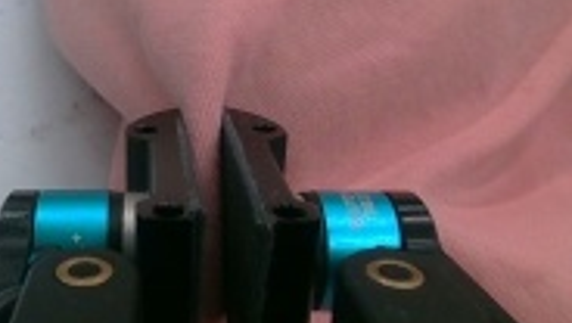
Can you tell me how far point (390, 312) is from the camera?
0.232 ft

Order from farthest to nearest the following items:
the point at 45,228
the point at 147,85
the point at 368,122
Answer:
1. the point at 368,122
2. the point at 147,85
3. the point at 45,228

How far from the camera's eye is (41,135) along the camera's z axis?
0.15 meters

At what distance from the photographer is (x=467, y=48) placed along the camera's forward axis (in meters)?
0.16

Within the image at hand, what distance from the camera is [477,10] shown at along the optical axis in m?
0.16

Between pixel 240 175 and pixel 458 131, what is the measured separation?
0.265 ft

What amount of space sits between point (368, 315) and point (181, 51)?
0.06m

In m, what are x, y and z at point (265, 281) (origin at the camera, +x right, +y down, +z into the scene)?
(-0.003, 0.014, 0.083)

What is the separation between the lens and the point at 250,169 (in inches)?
3.64

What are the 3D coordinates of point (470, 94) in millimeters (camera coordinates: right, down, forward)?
(40, -15, 164)

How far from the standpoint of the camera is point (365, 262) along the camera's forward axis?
0.08 meters

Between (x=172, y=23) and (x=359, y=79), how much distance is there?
0.139ft

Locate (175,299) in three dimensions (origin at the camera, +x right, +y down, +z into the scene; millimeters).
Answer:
(-14, 17, 84)

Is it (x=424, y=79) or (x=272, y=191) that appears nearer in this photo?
(x=272, y=191)

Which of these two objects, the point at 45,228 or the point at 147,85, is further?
the point at 147,85

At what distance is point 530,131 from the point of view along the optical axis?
0.17 meters

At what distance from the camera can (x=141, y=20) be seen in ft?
0.41

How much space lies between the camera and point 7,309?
0.07m

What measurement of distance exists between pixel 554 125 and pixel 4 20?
14.2cm

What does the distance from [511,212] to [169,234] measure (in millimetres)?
103

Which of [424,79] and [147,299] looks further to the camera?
[424,79]

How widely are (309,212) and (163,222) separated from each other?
1.8 cm

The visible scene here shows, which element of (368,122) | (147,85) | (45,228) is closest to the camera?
(45,228)
